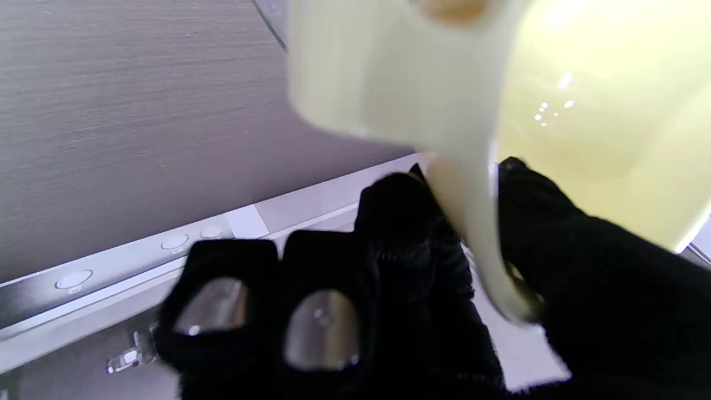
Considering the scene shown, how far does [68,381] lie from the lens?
27.7 centimetres

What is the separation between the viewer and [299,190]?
0.487m

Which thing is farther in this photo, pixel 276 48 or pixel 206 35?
pixel 276 48

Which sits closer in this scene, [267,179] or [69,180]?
[69,180]

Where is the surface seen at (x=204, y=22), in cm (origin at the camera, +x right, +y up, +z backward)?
(-10.8, 12.0, -20.6)

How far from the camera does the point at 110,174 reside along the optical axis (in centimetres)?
27.2

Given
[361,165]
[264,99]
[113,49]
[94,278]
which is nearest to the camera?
[113,49]

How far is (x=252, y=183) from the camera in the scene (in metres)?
0.404

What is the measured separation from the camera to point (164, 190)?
1.071ft

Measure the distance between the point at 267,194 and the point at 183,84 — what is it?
0.230 meters

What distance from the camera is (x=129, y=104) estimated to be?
227 mm

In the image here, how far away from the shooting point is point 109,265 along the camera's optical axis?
0.350 meters

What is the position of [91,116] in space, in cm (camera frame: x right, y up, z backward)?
(-19.9, 5.9, -21.9)

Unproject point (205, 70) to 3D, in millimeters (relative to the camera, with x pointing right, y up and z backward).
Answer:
(-123, 100, -236)

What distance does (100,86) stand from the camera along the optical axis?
0.675ft

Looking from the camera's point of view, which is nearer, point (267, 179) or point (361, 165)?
point (267, 179)

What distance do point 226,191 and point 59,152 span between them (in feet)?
0.571

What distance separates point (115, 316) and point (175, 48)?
286 millimetres

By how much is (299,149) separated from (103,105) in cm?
20.9

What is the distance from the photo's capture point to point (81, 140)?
23.1 cm

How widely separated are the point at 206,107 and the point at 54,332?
10.86 inches

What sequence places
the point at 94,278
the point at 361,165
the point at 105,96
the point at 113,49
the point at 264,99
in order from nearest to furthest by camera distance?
the point at 113,49 → the point at 105,96 → the point at 264,99 → the point at 94,278 → the point at 361,165

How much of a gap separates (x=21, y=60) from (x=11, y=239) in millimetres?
200
